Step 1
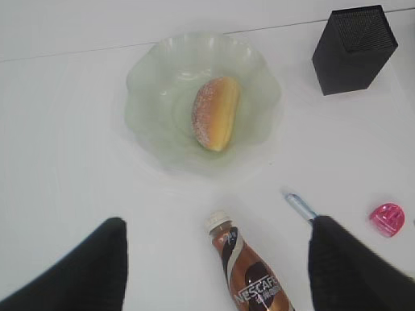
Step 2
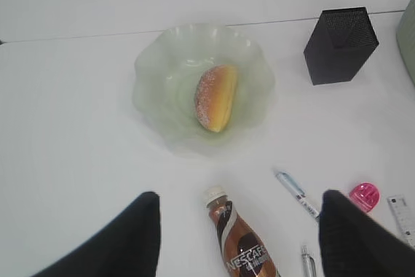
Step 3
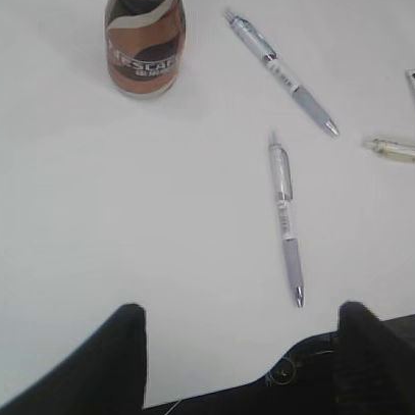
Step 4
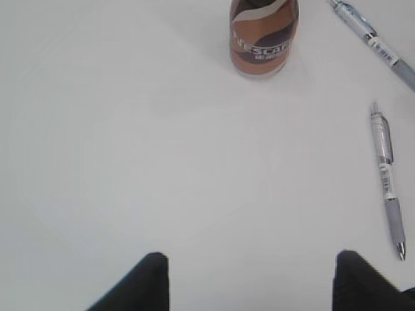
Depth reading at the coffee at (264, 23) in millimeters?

335 mm

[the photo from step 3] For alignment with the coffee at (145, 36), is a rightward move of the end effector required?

no

